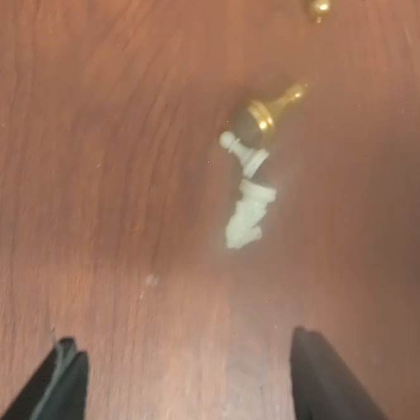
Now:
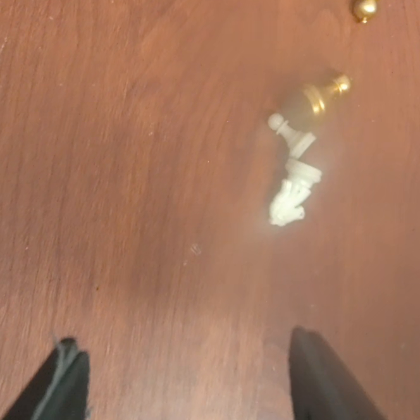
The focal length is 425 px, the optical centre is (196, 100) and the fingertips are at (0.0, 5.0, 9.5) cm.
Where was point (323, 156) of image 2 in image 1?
[281, 170]
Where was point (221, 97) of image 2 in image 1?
[170, 118]
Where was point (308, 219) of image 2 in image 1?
[267, 238]
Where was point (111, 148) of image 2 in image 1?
[59, 185]
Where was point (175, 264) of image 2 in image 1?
[131, 298]
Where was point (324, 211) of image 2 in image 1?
[283, 228]
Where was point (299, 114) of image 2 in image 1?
[250, 131]
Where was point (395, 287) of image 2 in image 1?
[363, 299]
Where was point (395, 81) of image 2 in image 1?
[356, 81]
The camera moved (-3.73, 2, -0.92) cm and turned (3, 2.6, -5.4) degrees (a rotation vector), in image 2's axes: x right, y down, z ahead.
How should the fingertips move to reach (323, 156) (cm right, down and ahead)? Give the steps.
Match in image 1: (281, 170)
Lens distortion: small
Corrected for the turn = (281, 170) rotated by (-3, -2.6, 5.4) degrees = (254, 199)
Parallax in x = 254 − 323 = -69 px
Pixels from centre = 254 − 196 = 58 px
Depth = (focal length × move right − pixels from centre × move ahead) ÷ parallax = (425 × (-3.73) − 58 × (-0.92)) ÷ (-69) = (-1585.25 − (-53.36)) ÷ (-69) = -1531.89 ÷ (-69) = 22.2 cm
Right of the camera = (x − centre x) × depth ÷ focal length = (323 − 196) × 22.2 ÷ 425 = 6.6 cm
Down from the camera = (y − centre y) × depth ÷ focal length = (156 − 100) × 22.2 ÷ 425 = 2.9 cm
From the fingertips = (right, down, depth) − fingertips = (6.6, 2.9, 22.2) − (0.0, 5.0, 9.5) = (6.6, -2.1, 12.7) cm
Would closing now pinch that exact spot? no
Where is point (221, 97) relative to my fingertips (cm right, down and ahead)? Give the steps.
Match in image 1: (170, 118)
Lens distortion: small
Corrected for the turn = (170, 118) rotated by (-3, -2.6, 5.4) degrees = (148, 137)
Parallax in x = 148 − 221 = -73 px
Pixels from centre = 148 − 196 = -48 px
Depth = (focal length × move right − pixels from centre × move ahead) ÷ parallax = (425 × (-3.73) − (-48) × (-0.92)) ÷ (-73) = (-1585.25 − 44.16) ÷ (-73) = -1629.41 ÷ (-73) = 22.3 cm
Right of the camera = (x − centre x) × depth ÷ focal length = (221 − 196) × 22.3 ÷ 425 = 1.3 cm
Down from the camera = (y − centre y) × depth ÷ focal length = (97 − 100) × 22.3 ÷ 425 = -0.2 cm
From the fingertips = (right, down, depth) − fingertips = (1.3, -0.2, 22.3) − (0.0, 5.0, 9.5) = (1.3, -5.2, 12.8) cm
Would closing now pinch that exact spot? no
